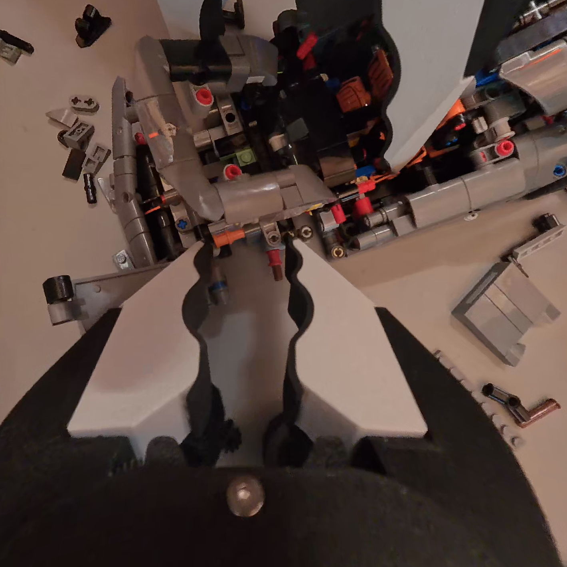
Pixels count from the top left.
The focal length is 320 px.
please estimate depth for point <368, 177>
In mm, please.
164
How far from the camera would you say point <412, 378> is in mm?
77
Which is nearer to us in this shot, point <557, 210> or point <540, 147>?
point <540, 147>
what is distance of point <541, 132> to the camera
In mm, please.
148
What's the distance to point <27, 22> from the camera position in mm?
167
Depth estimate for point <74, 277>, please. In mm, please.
164
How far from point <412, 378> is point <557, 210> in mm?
192
